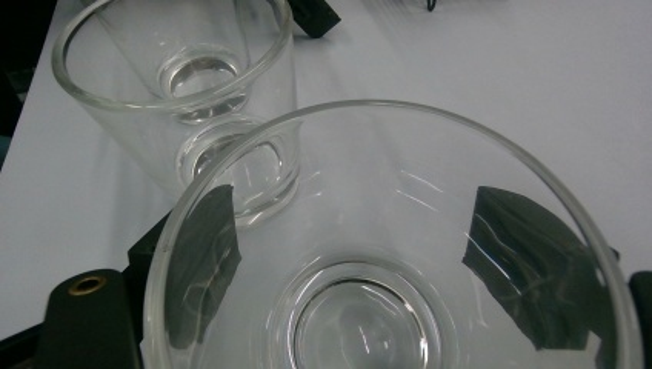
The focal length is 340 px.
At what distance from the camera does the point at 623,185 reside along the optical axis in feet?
0.54

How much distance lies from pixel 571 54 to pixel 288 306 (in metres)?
0.24

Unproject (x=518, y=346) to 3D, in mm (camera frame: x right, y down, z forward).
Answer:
(53, 44, 90)

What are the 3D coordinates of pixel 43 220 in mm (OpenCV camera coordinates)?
(-142, 18, 167)

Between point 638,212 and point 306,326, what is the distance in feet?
0.54

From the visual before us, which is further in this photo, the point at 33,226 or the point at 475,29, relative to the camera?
the point at 475,29

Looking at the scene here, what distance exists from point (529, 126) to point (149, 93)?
212mm

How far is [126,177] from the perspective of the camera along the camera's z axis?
18.0 centimetres

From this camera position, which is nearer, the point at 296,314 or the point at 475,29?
the point at 296,314

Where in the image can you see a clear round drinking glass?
[385,254]

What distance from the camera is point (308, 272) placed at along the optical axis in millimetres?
125

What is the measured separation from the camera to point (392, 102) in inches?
7.66

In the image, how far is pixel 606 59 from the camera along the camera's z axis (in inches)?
8.49

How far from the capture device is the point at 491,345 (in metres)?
0.09

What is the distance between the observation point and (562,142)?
180mm

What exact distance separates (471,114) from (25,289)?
0.24 m

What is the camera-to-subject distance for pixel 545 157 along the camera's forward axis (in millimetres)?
175

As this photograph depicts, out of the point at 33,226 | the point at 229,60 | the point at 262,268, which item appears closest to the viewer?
the point at 262,268
